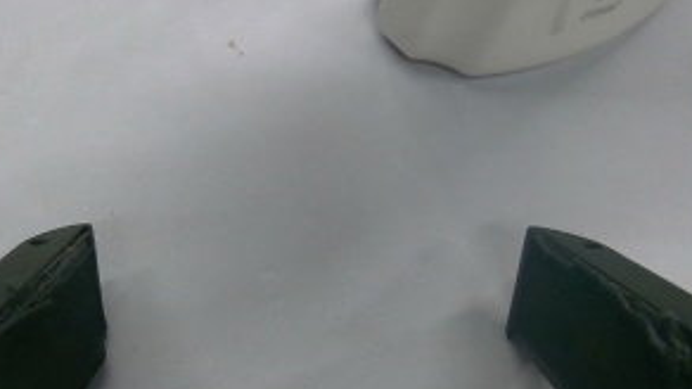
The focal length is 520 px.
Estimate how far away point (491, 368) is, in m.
0.10
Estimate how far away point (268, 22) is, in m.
0.14
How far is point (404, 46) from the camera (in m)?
0.13
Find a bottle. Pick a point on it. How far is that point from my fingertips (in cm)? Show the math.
Where the fingertips would meet: at (321, 272), depth ≈ 11.2 cm
Bottle: at (489, 27), depth ≈ 11.4 cm
Forward = object depth - fingertip depth = 11.4 - 11.2 = 0.2 cm
Right of the fingertips ≈ 3.8 cm
Down from the fingertips ≈ -5.5 cm
Distance = √(forward² + right² + down²) = √(0.2² + 3.8² + (-5.5)²) = 6.7 cm
